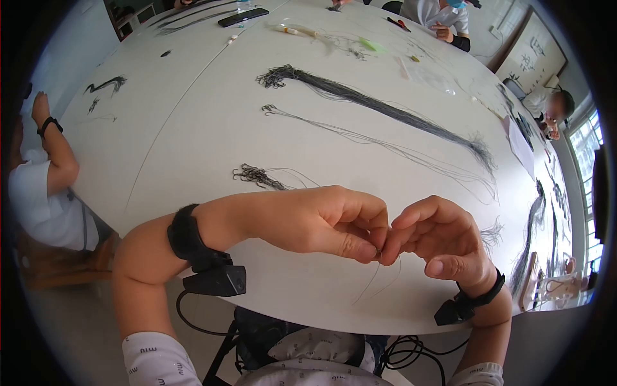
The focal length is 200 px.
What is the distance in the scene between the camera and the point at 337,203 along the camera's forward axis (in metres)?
0.14

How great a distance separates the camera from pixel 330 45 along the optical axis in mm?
361

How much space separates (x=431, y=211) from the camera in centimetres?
13.0

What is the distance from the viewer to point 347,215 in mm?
149

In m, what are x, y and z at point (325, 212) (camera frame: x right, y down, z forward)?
(0.013, 0.013, 0.140)

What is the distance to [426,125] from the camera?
1.018 ft

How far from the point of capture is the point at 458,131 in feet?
1.05

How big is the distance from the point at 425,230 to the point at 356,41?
1.563 feet

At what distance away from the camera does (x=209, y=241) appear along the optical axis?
15.1 cm

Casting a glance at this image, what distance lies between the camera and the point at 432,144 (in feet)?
0.97

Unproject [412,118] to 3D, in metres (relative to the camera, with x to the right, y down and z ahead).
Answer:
(0.196, -0.140, 0.311)

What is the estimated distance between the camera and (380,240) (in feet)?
0.48

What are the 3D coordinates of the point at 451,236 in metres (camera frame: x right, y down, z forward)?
(0.128, 0.038, 0.137)

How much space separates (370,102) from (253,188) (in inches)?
9.78
